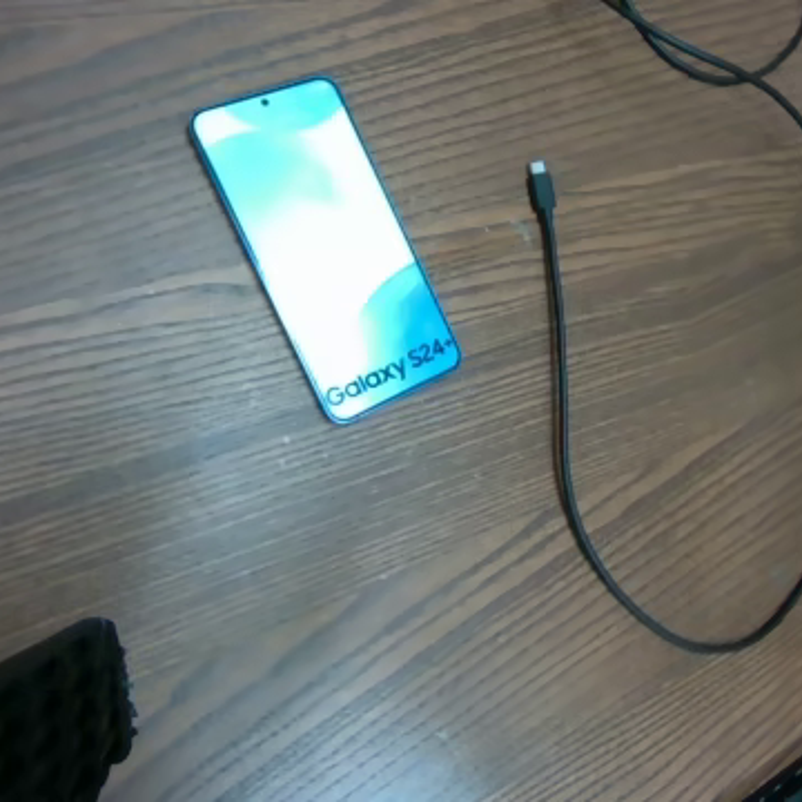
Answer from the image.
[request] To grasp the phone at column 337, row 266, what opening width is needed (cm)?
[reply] 7.3
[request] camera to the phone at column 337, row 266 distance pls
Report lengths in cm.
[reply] 34.6
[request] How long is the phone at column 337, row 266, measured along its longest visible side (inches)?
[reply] 6.1
